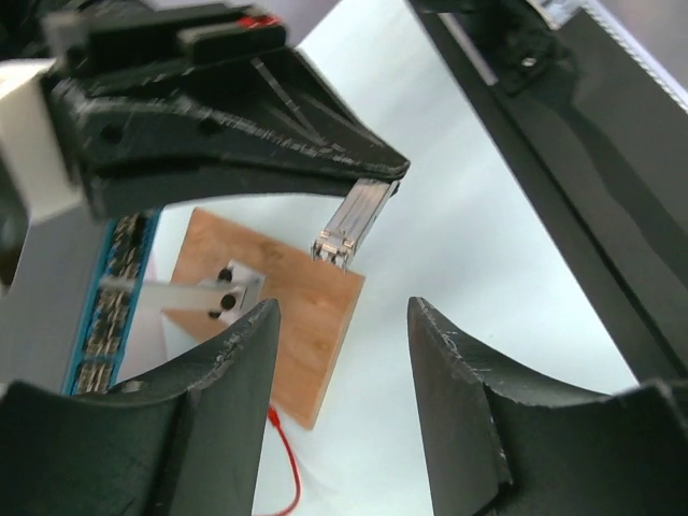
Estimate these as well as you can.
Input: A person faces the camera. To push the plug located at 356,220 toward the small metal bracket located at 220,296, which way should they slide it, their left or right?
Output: right
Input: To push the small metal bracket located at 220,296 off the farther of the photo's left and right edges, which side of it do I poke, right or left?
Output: left
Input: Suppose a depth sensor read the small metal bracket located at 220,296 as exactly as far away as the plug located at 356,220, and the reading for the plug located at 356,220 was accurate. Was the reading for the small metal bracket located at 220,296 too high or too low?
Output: too low
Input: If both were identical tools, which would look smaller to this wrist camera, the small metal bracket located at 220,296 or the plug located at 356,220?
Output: the small metal bracket
